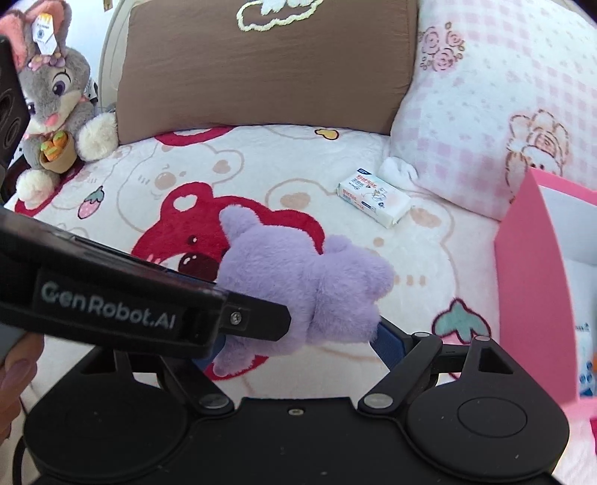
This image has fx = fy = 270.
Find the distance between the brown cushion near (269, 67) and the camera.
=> 348 mm
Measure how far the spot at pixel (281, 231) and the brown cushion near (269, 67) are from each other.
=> 339 mm
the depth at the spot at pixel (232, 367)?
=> 145 mm
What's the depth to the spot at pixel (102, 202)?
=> 394 mm
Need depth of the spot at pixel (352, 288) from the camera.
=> 131 mm
